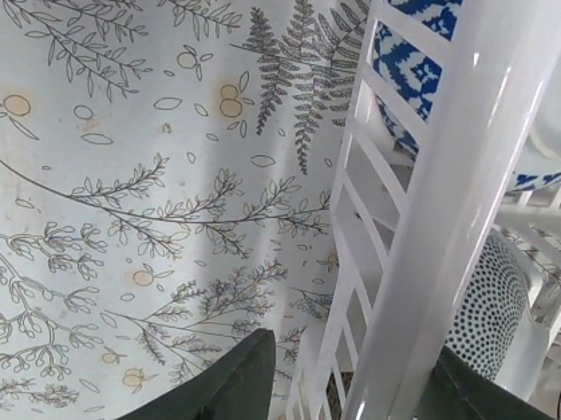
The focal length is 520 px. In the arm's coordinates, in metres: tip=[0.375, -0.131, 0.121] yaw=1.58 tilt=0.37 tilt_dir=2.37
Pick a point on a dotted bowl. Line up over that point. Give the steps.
Dotted bowl: at (492, 306)
Going straight down, the gripper lands at: (341, 339)
Offset right in the picture ≈ 0.061 m
Offset up in the picture ≈ -0.017 m (measured parallel to the ground, though from here the point appears above the landing spot)
Picture right, in the arm's axes = (cos(yaw), sin(yaw)) = (cos(1.58), sin(1.58)) = (-0.009, 1.000)
Picture up, in the arm's axes = (-sin(yaw), cos(yaw)) = (-1.000, -0.009)
Move = offset right · picture right + offset up · picture up = 0.061 · (-0.009, 1.000) + (-0.017) · (-1.000, -0.009) = (0.016, 0.061) m
Goal = tip + move = (0.375, -0.131) + (0.016, 0.061) = (0.391, -0.070) m
Distance to move = √(0.016² + 0.061²) = 0.063 m
Lined up before the move (within 0.02 m)? 0.063 ≥ 0.02, so no
